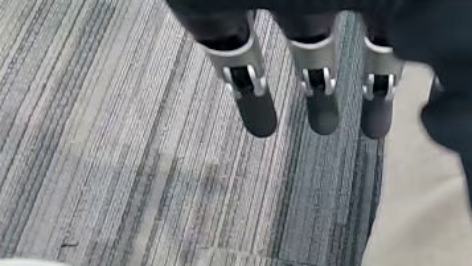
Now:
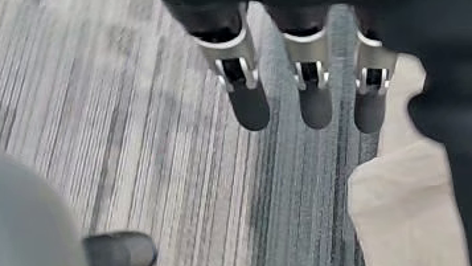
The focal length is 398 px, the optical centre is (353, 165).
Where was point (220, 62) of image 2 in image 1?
on the gripper
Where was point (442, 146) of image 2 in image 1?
on the gripper
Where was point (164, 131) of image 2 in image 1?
hidden
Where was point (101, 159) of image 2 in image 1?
[178, 46]
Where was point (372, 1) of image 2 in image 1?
on the gripper
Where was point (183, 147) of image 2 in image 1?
hidden
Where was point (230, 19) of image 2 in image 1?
on the gripper
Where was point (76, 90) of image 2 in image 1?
out of view
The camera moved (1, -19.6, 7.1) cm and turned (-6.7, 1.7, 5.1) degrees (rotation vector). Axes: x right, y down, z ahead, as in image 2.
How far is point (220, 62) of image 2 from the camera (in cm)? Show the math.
In image 1: it moves with the camera, so can't triangulate
Estimated depth: about 13.4 cm
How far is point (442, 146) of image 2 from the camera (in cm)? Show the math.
In image 1: it moves with the camera, so can't triangulate
Estimated depth: about 6.6 cm
